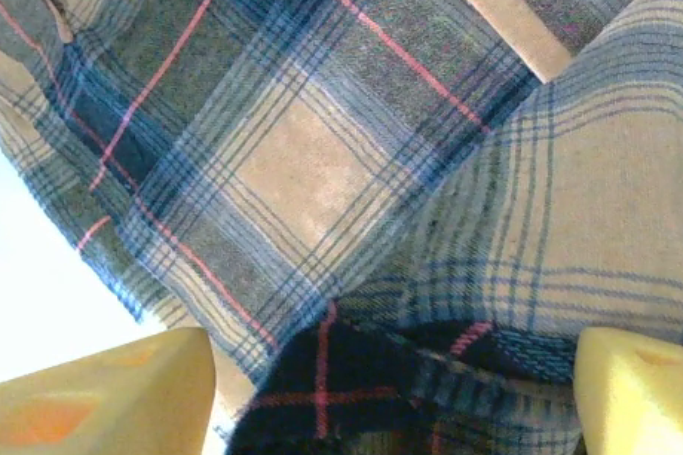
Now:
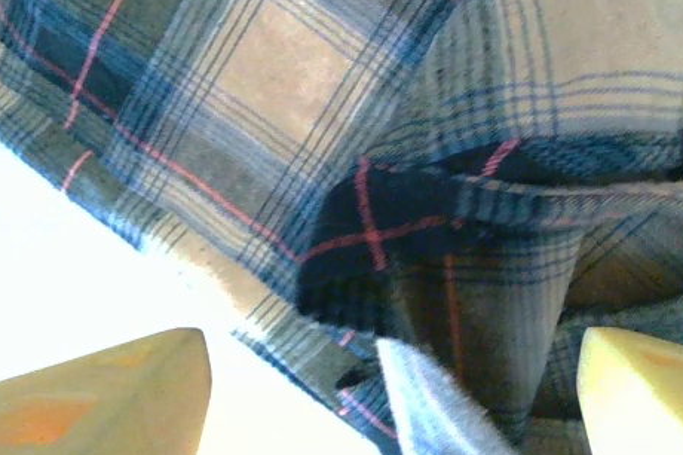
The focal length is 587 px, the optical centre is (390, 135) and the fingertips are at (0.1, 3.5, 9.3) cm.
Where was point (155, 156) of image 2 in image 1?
[167, 235]
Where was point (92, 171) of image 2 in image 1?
[107, 238]
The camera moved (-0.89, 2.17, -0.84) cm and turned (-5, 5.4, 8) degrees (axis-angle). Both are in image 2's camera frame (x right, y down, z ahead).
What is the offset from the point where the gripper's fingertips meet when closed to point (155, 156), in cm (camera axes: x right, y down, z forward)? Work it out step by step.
Same point in image 1: (167, 235)
Lens distortion: small
Corrected for the turn = (167, 235) rotated by (5, -5.4, -8) degrees = (118, 221)
Parallax in y = 221 - 156 = 65 px
Pixels from centre = 221 - 135 = 86 px
Depth = (focal length * move down - pixels from centre * move ahead) / parallax = (587 * 2.17 - 86 * (-0.84)) / 65 = (1273.79 - (-72.24)) / 65 = 1346.03 / 65 = 20.7 cm
Right of the camera = (x - centre x) * depth / focal length = (155 - 390) * 20.7 / 587 = -8.3 cm
Down from the camera = (y - centre y) * depth / focal length = (156 - 135) * 20.7 / 587 = 0.7 cm
From the fingertips = (right, down, depth) - fingertips = (-8.3, 0.7, 20.7) - (0.1, 3.5, 9.3) = (-8.4, -2.8, 11.4) cm
Would the fingertips close on that exact spot? no
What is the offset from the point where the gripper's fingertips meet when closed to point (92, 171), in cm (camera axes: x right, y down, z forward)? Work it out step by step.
Same point in image 1: (107, 238)
Lens distortion: small
Corrected for the turn = (107, 238) rotated by (5, -5.4, -8) degrees = (55, 233)
Parallax in y = 233 - 171 = 62 px
Pixels from centre = 233 - 135 = 98 px
Depth = (focal length * move down - pixels from centre * move ahead) / parallax = (587 * 2.17 - 98 * (-0.84)) / 62 = (1273.79 - (-82.32)) / 62 = 1356.11 / 62 = 21.9 cm
Right of the camera = (x - centre x) * depth / focal length = (92 - 390) * 21.9 / 587 = -11.1 cm
Down from the camera = (y - centre y) * depth / focal length = (171 - 135) * 21.9 / 587 = 1.3 cm
From the fingertips = (right, down, depth) - fingertips = (-11.1, 1.3, 21.9) - (0.1, 3.5, 9.3) = (-11.2, -2.2, 12.6) cm
Would the fingertips close on that exact spot? no
